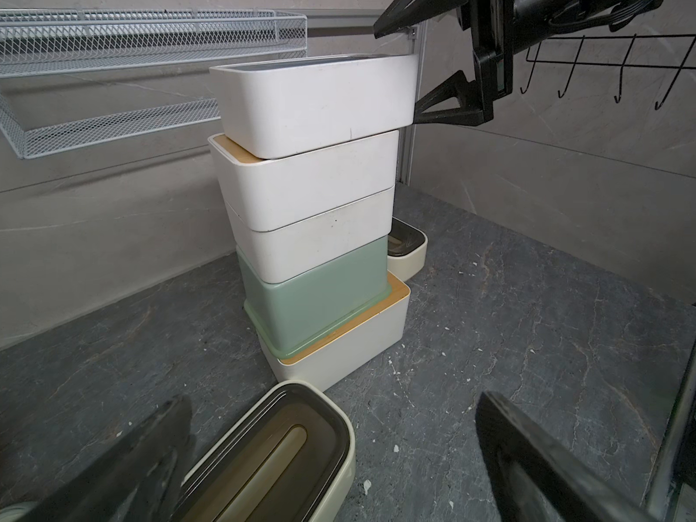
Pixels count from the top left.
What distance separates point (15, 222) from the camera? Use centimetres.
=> Close to 43.8cm.
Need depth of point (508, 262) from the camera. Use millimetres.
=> It's about 633mm away.
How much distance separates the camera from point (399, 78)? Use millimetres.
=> Looks like 264mm.
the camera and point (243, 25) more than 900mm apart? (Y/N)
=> N.
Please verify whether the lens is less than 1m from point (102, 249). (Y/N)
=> Y.
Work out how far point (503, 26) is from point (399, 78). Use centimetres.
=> My estimate is 8.5cm.
